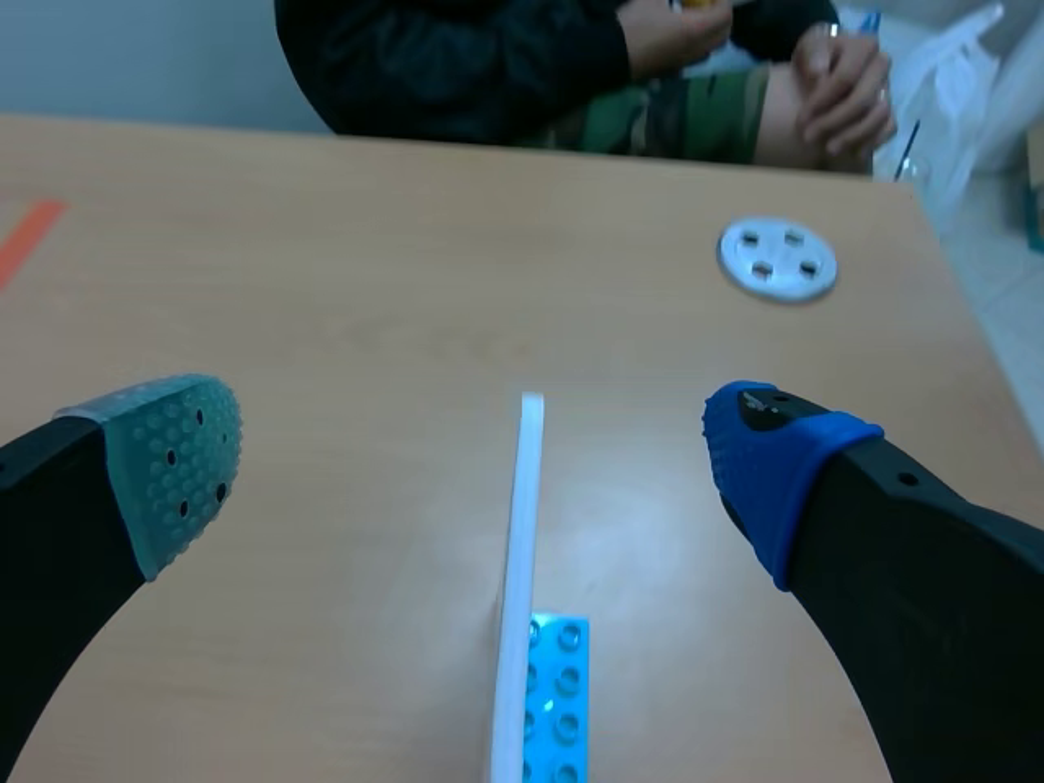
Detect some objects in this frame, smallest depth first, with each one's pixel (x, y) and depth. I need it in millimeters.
1. blue toy brick: [555, 725]; 224 mm
2. red tape strip: [36, 224]; 394 mm
3. white round disc: [774, 258]; 406 mm

